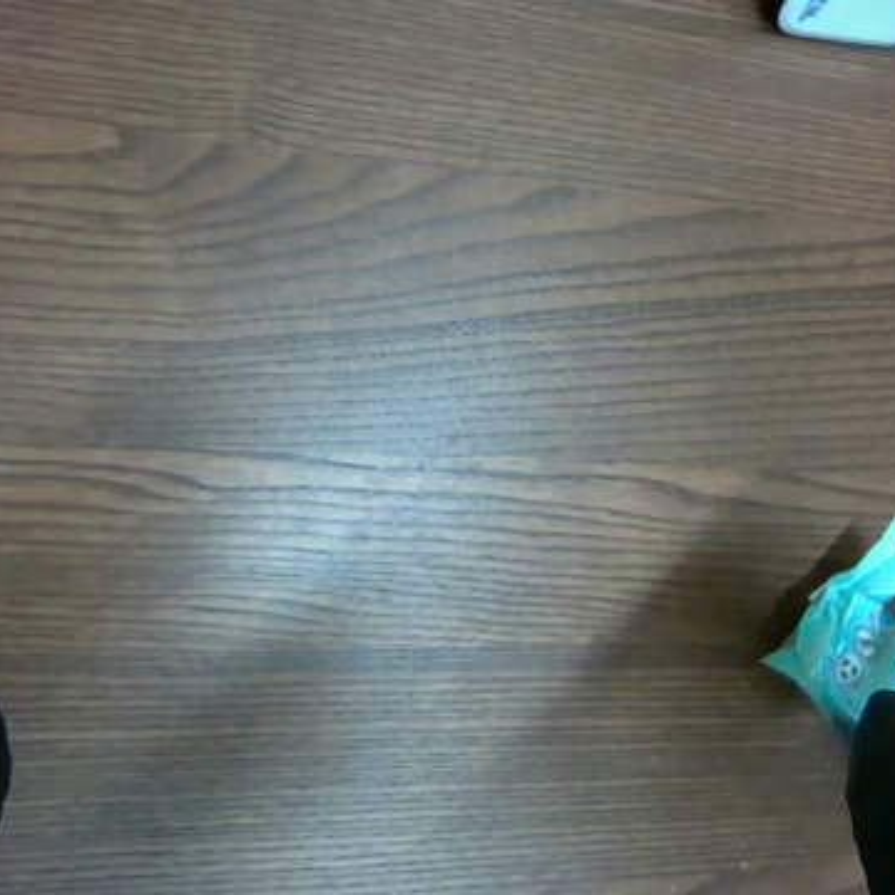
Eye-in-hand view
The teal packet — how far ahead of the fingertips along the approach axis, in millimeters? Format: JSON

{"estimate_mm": 181}

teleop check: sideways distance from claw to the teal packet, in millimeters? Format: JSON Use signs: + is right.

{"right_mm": 174}

